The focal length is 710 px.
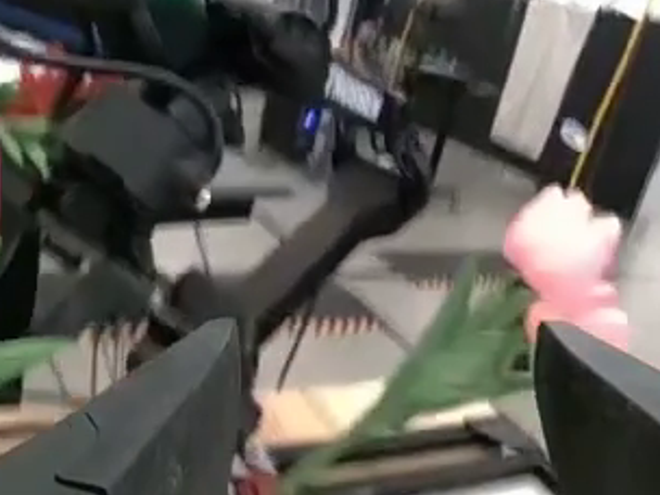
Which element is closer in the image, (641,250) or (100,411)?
(100,411)

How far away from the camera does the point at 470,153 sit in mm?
5407

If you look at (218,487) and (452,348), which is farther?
(452,348)

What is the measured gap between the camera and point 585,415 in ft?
0.291

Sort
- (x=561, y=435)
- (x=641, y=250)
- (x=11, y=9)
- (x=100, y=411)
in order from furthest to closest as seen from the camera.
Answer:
(x=641, y=250), (x=11, y=9), (x=561, y=435), (x=100, y=411)

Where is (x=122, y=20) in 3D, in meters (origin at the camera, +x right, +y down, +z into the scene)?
(-0.099, -0.109, 0.332)

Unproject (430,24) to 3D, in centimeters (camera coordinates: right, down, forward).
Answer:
(67.5, -149.1, 466.2)

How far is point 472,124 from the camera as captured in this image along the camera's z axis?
17.484ft

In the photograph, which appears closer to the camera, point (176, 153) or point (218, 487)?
point (218, 487)

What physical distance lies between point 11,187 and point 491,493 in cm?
53.2

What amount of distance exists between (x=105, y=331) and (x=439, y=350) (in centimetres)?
16.4

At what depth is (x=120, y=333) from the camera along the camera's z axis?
1.105 ft

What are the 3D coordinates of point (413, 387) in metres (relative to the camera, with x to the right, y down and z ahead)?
(0.042, 0.071, 0.358)

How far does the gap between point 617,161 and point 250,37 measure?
548.8cm

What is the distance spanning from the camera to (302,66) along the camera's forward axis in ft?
1.284

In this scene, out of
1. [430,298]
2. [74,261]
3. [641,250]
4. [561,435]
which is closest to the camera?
[561,435]

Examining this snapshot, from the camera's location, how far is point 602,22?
4.999 metres

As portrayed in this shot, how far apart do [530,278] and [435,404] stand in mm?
84

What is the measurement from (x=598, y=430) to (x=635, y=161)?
5735 mm

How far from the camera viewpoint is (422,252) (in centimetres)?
419.9

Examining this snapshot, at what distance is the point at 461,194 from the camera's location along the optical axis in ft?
17.261

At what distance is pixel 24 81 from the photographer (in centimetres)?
81.9
